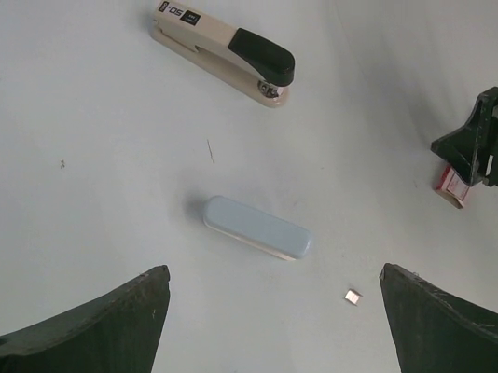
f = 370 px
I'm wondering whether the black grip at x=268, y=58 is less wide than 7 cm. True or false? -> True.
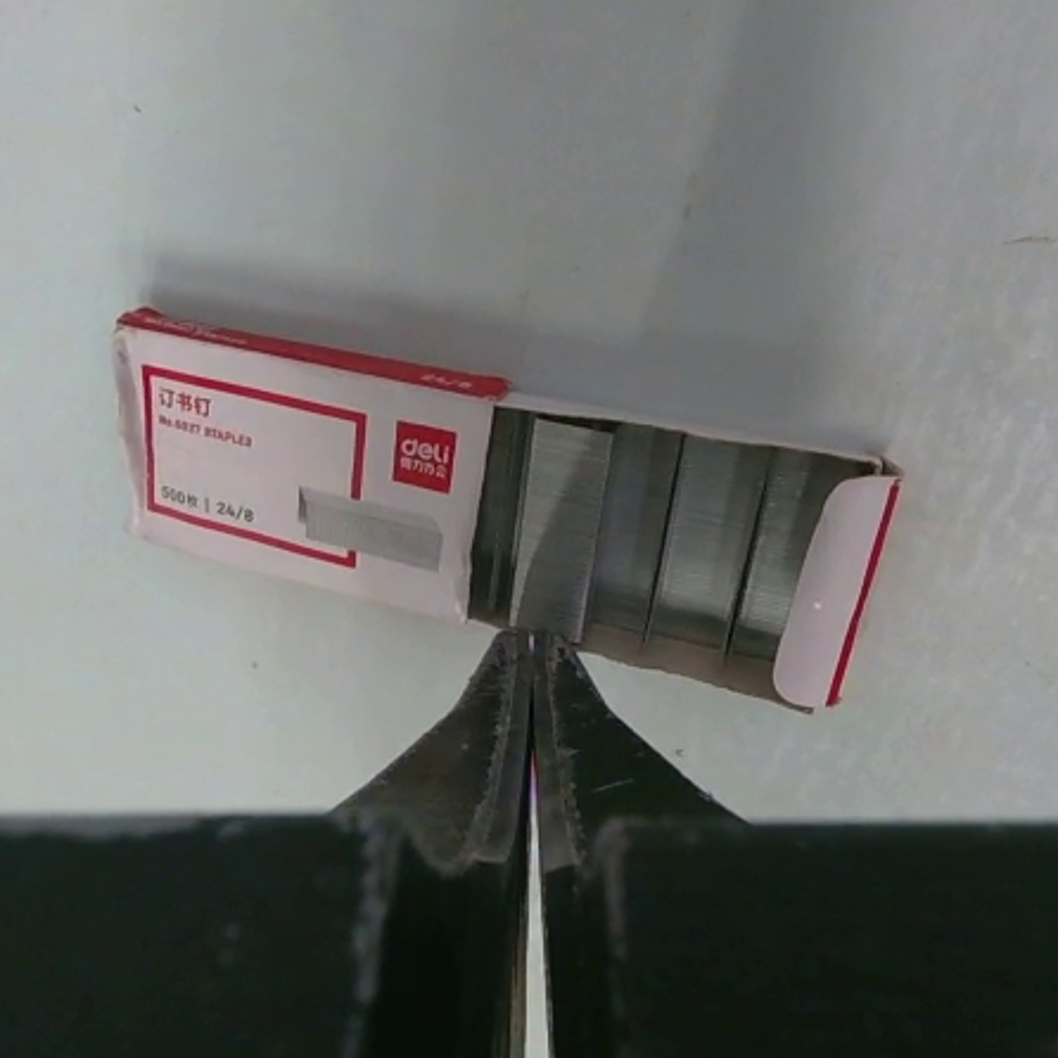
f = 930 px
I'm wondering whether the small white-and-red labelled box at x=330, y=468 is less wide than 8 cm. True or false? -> True.
